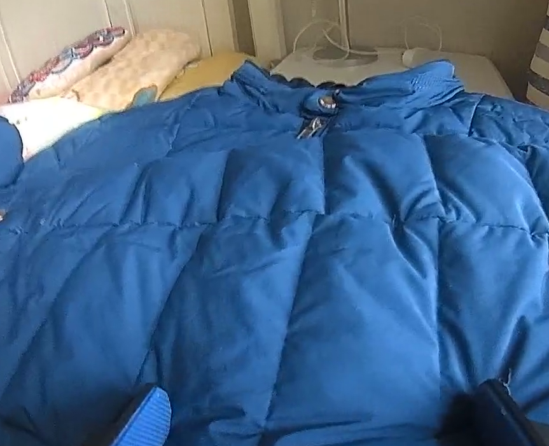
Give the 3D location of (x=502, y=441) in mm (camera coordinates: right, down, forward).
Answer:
(55, 52, 73)

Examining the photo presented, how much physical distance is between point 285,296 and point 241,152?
0.340ft

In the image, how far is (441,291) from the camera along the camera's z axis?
121 mm

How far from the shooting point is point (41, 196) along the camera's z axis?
0.749 feet

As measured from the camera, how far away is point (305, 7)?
902mm

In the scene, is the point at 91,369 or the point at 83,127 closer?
the point at 91,369

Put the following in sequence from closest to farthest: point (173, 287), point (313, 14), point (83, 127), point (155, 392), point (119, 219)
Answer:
point (155, 392)
point (173, 287)
point (119, 219)
point (83, 127)
point (313, 14)

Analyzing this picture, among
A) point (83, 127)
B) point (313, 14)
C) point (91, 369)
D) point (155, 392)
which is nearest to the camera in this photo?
point (155, 392)

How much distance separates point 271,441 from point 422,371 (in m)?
0.05

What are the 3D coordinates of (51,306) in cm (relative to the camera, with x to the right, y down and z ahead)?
(-9.7, 3.2, 14.7)

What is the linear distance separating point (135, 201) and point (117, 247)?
3.6cm

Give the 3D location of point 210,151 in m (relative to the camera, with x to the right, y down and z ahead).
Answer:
(-0.037, -0.041, 0.220)

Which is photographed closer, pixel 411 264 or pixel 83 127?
pixel 411 264

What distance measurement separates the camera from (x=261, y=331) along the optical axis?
12.1cm

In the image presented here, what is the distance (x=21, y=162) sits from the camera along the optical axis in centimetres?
29.1

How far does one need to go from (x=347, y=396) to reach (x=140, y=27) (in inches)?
46.96

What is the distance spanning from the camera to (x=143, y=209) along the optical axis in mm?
189

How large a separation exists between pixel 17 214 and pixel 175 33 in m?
0.92

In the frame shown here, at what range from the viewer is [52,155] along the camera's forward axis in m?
0.28

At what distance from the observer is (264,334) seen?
0.394ft

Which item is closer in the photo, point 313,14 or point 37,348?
point 37,348

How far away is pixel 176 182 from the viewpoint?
19.8cm

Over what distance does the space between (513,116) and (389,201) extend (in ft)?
0.40
